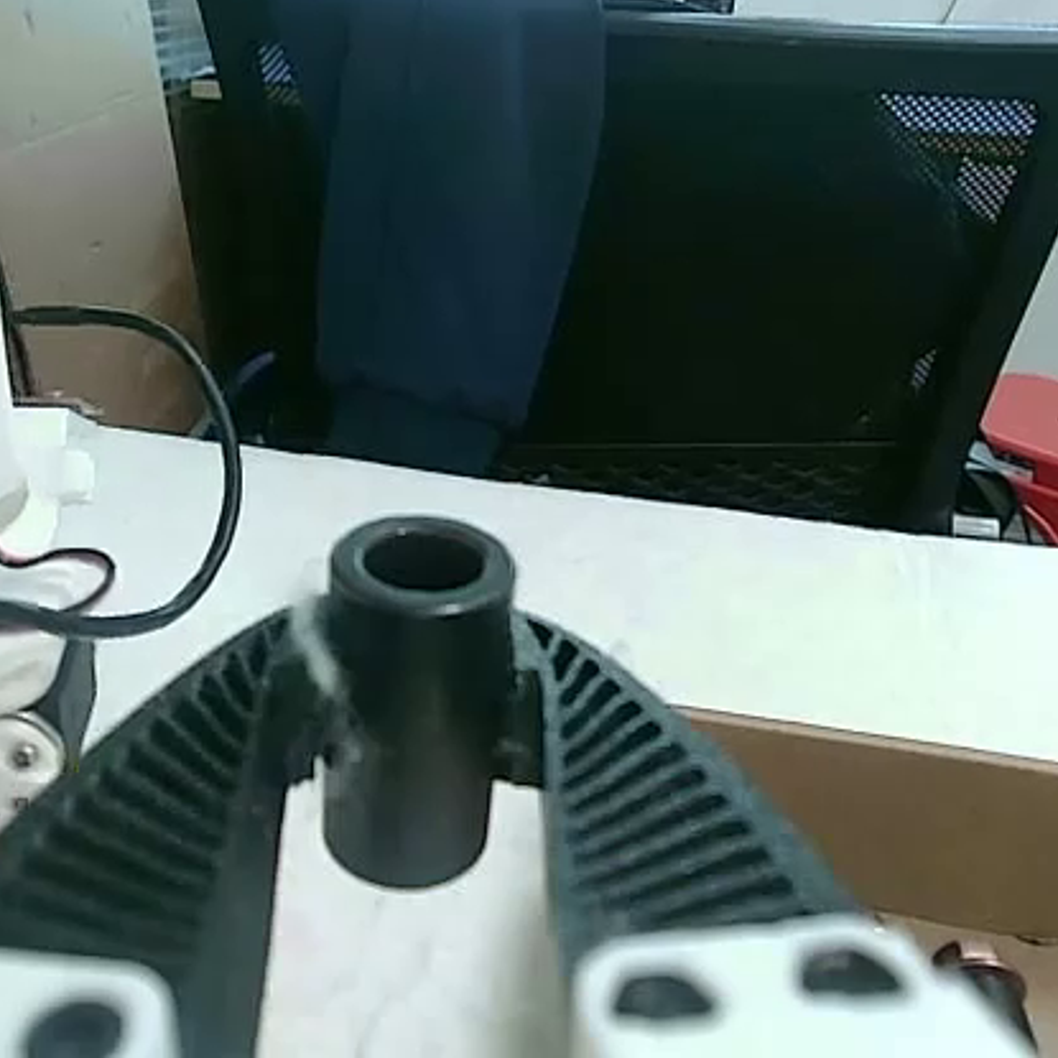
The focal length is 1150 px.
Query: Does the black sleeve at (419, 715) measure narrower than 4 cm? (yes/no)
Result: yes
Query: With the camera as the reference point, is the black sleeve at (419, 715) farther or closer than the dark garment at (447, 189)?
Result: closer
